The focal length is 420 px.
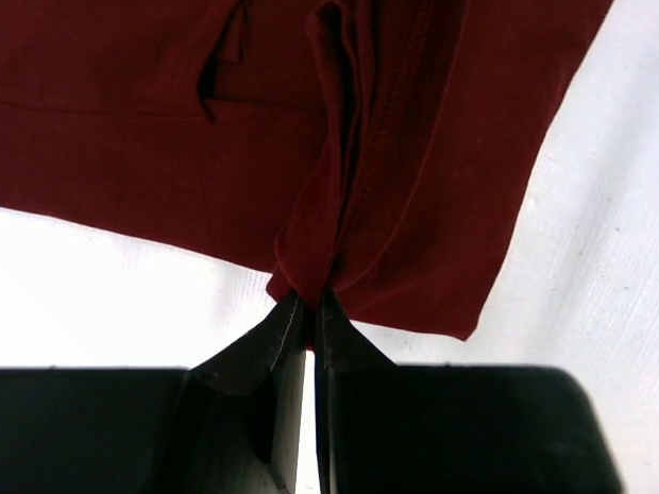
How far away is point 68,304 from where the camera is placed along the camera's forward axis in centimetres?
27.0

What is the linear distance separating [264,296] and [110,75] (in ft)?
0.507

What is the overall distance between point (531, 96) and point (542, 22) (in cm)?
3.5

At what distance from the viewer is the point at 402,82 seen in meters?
0.190

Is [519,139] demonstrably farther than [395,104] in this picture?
Yes

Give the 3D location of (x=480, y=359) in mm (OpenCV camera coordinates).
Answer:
(100, 75, 274)

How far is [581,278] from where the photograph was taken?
0.259m

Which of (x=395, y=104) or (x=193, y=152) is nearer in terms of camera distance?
(x=395, y=104)

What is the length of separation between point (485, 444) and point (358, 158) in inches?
6.55

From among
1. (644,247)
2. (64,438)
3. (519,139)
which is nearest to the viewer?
(64,438)

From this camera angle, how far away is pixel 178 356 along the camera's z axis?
0.278 m

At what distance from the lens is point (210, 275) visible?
263 mm

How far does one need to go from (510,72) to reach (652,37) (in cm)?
8.6

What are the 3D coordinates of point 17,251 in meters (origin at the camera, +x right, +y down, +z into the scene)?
(-0.200, 0.003, 0.262)

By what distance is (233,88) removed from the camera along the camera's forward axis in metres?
0.229

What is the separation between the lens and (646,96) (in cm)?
23.2

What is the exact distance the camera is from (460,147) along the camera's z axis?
8.63 inches

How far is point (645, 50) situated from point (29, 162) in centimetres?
35.5

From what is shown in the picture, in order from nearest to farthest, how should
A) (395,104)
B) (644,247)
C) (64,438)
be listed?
(64,438) → (395,104) → (644,247)

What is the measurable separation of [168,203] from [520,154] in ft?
0.663

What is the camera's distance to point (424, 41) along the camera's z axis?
0.630ft

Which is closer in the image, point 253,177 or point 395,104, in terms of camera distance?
point 395,104

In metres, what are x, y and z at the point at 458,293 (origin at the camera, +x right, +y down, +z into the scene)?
(0.074, 0.027, 0.238)
